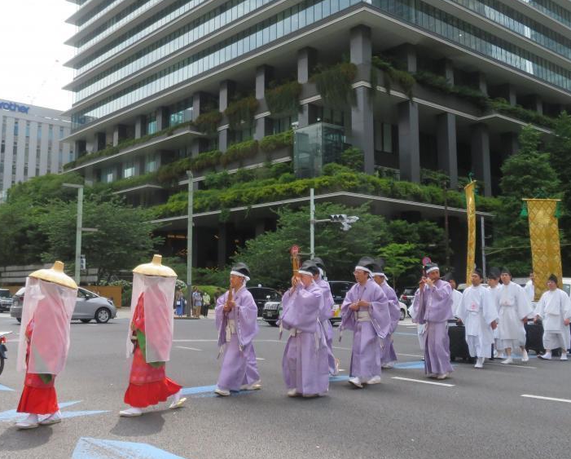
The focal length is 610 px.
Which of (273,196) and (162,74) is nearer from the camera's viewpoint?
(273,196)

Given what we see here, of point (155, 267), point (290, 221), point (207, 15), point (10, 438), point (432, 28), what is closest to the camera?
point (10, 438)

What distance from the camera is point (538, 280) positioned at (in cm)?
2152

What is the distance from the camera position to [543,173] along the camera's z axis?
4135cm

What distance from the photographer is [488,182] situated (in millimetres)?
48735

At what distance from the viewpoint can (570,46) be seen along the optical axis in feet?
198

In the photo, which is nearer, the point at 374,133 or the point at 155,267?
the point at 155,267

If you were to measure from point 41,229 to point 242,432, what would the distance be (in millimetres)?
41887

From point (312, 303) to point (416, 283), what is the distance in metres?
30.0

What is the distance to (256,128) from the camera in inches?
1918

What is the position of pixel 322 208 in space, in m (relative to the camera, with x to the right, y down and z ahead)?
(2.20, -1.26, 36.20)

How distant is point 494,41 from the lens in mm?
50721

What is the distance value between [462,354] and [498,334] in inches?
35.6

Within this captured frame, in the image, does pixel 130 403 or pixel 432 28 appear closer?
pixel 130 403

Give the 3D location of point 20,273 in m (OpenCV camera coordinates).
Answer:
(-24.14, 4.02, 54.27)

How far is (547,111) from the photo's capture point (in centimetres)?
5895

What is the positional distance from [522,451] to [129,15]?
6610 cm

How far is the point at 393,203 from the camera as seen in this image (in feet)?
131

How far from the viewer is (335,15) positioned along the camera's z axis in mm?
40985

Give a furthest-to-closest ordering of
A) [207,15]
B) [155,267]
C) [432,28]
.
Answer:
1. [207,15]
2. [432,28]
3. [155,267]

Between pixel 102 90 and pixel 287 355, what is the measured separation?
208 ft

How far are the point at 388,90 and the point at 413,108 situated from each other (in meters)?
2.70

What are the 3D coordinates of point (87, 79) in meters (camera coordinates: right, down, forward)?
(-23.43, -17.74, 70.22)
